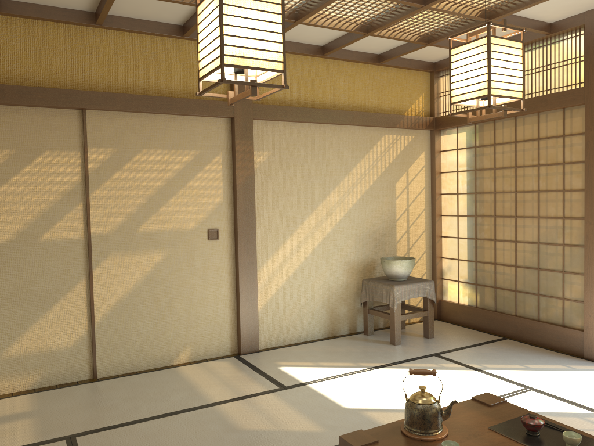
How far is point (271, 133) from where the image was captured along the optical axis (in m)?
5.02

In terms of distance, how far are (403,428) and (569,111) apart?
3.55m

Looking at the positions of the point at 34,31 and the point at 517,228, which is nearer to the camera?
the point at 34,31

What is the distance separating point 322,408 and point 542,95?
3.45m

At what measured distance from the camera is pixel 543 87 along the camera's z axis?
4.85 metres

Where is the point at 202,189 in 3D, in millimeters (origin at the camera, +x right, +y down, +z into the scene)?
(-863, -305, 4709)

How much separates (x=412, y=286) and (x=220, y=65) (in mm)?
3956

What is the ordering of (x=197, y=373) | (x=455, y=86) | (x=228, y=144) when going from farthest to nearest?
1. (x=228, y=144)
2. (x=197, y=373)
3. (x=455, y=86)

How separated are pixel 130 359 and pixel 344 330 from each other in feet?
7.31

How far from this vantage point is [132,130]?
439 centimetres

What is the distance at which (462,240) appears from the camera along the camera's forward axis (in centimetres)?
580

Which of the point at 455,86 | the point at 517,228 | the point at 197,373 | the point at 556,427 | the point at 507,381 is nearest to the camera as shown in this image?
the point at 455,86

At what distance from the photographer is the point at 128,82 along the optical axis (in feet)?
14.3

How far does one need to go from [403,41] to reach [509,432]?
153 inches

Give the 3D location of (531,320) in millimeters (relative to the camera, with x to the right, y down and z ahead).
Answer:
(2285, 948, 5022)

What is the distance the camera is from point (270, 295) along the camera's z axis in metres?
5.08

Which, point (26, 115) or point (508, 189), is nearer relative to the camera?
point (26, 115)

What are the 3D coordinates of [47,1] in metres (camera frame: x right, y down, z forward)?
(-1.89, -1.68, 3.90)

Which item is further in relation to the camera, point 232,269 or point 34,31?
point 232,269

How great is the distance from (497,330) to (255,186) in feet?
9.61

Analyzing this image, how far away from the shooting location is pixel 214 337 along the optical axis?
15.8 feet

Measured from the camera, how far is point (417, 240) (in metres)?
5.99

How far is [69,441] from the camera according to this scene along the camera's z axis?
10.3 feet
